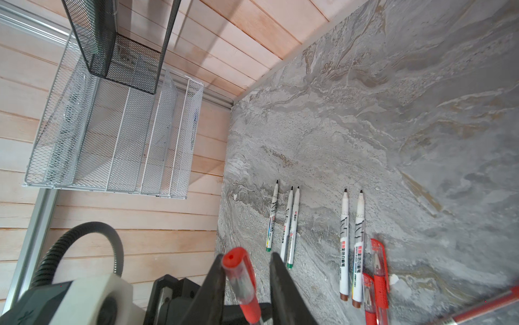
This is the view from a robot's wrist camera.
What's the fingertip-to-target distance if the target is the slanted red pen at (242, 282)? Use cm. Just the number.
2.1
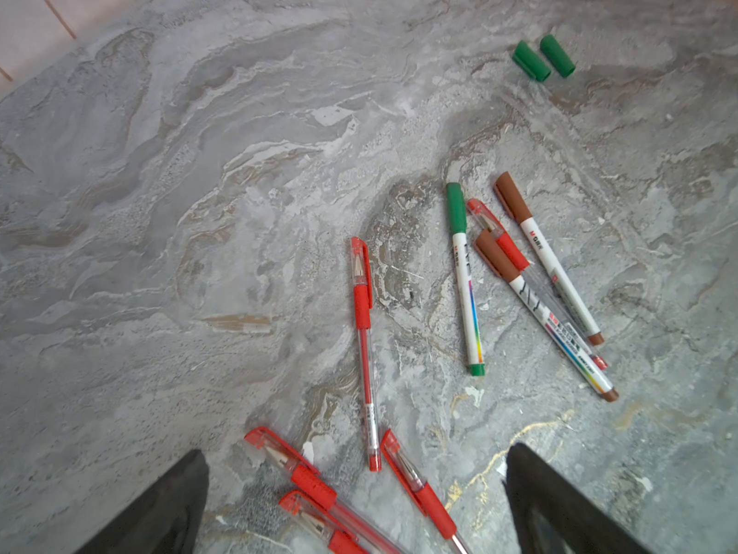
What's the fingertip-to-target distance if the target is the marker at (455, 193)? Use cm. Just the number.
20.6
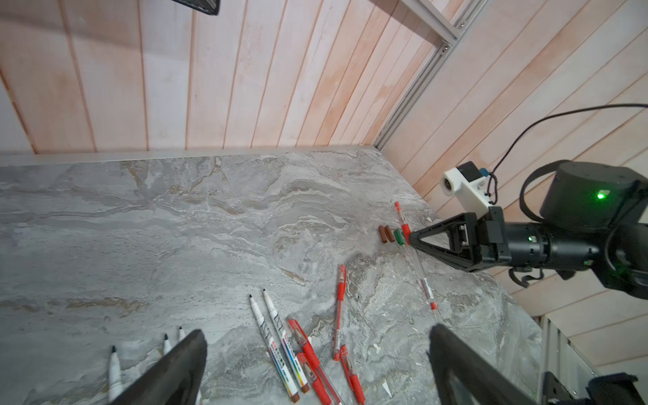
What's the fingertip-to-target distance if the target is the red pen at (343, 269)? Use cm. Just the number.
32.8
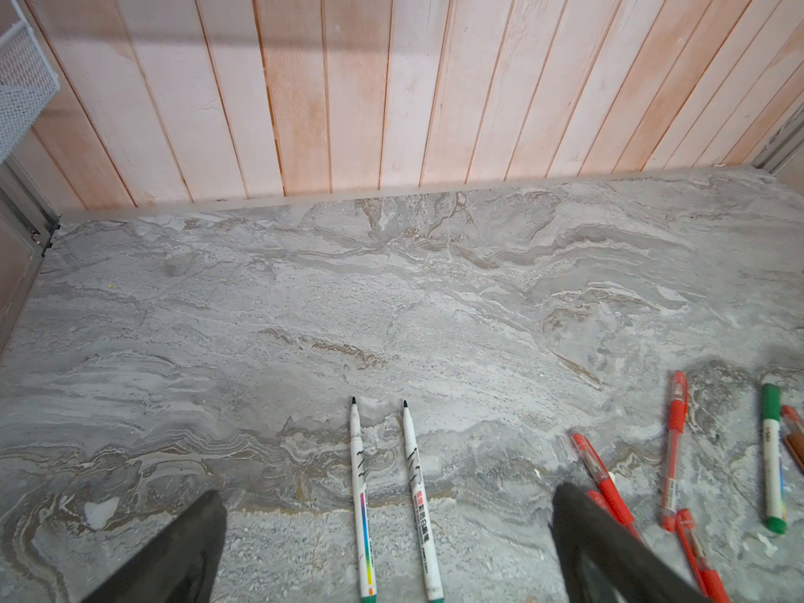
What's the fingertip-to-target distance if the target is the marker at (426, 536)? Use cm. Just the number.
17.2
